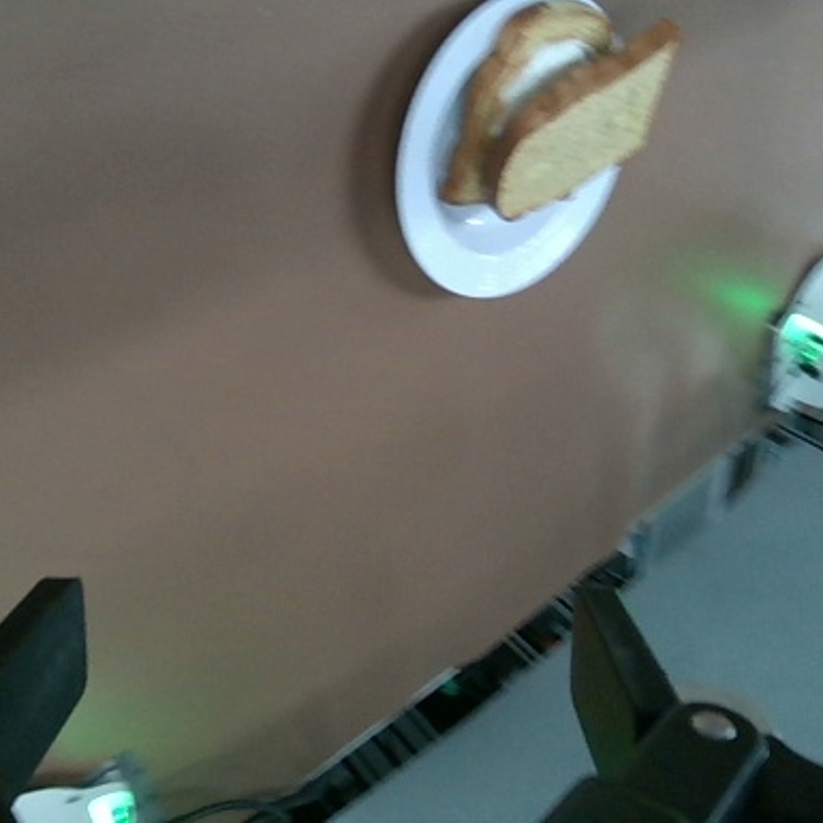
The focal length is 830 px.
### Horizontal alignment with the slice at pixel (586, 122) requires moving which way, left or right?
Right

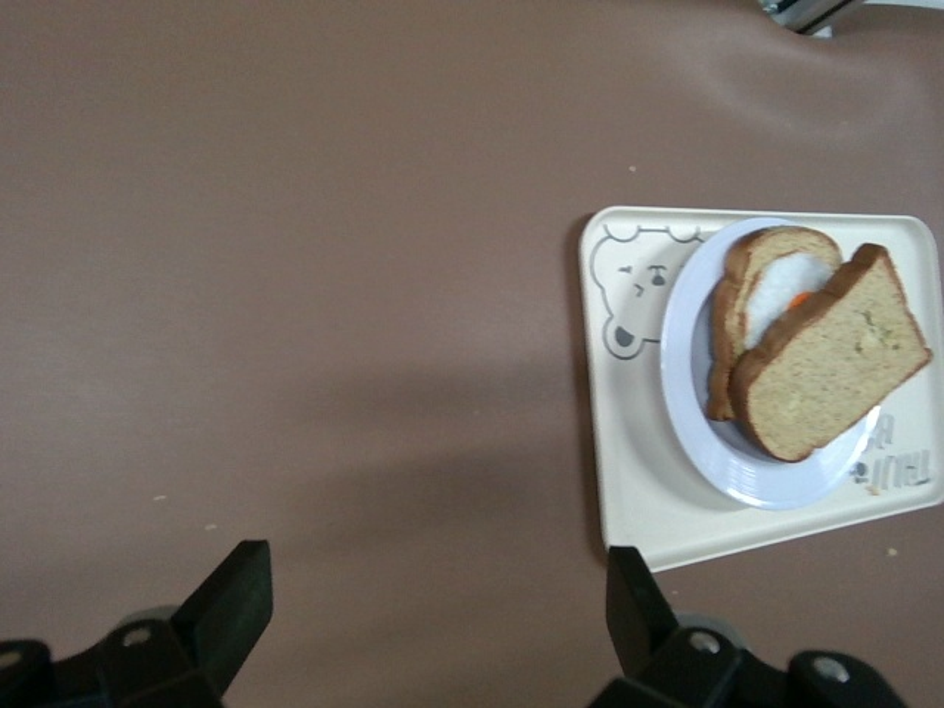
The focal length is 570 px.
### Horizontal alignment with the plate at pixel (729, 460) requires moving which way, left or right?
Right

